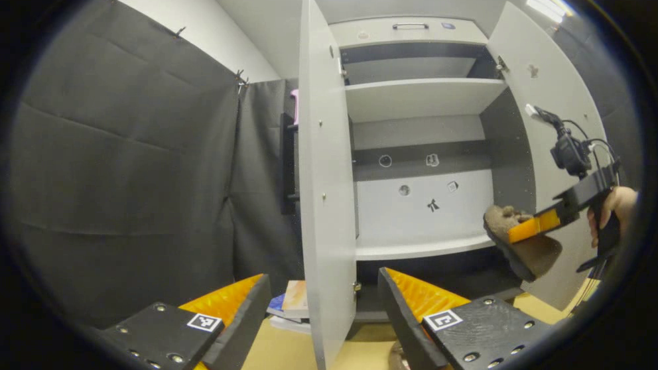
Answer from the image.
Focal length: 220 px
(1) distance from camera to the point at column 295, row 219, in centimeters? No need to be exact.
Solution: approximately 107 centimeters
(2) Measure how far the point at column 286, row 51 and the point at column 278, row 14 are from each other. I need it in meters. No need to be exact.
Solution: approximately 0.78 meters
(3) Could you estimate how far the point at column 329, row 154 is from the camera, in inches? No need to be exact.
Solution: approximately 11 inches
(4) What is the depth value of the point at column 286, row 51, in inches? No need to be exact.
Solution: approximately 96 inches
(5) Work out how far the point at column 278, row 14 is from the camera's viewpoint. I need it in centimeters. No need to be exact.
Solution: approximately 168 centimeters
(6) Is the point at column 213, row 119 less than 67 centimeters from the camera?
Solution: no
